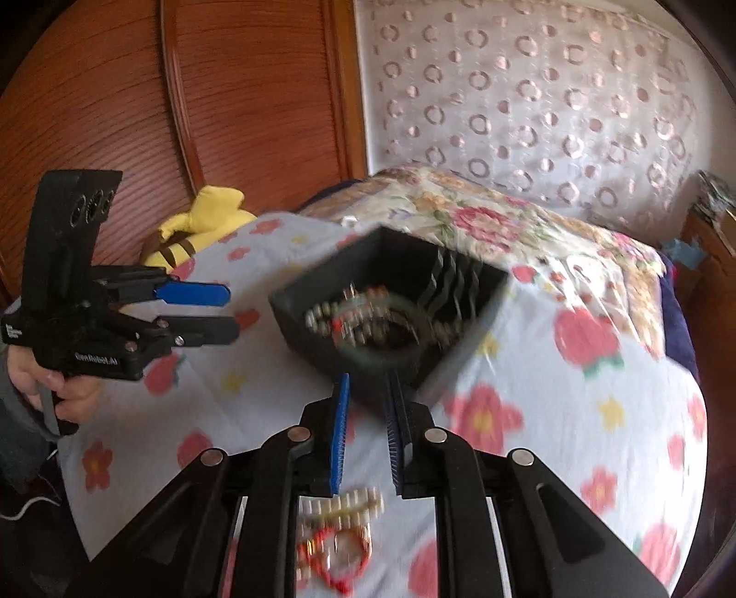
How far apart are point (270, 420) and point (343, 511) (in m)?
0.082

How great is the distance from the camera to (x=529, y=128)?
1277 millimetres

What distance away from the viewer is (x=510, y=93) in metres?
1.193

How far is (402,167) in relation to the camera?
1.234 metres

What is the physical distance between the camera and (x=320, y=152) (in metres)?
1.062

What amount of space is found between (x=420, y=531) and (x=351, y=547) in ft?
0.129

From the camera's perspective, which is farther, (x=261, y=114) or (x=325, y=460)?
(x=261, y=114)

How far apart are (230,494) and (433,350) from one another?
0.166 metres

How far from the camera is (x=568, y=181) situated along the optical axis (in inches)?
52.33

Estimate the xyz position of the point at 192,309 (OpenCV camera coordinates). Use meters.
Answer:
(-0.198, -0.001, 0.278)

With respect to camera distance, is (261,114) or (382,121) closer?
(261,114)

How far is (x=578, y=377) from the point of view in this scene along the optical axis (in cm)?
17.6

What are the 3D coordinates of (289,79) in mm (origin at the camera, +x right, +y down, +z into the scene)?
(-288, -855, 764)

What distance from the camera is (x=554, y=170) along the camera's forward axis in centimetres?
135.5

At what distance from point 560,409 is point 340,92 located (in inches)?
51.94

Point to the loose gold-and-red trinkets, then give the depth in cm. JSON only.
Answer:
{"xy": [338, 538], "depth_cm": 12.0}

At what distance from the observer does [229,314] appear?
26.5 centimetres

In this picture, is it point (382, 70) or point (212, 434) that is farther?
point (382, 70)
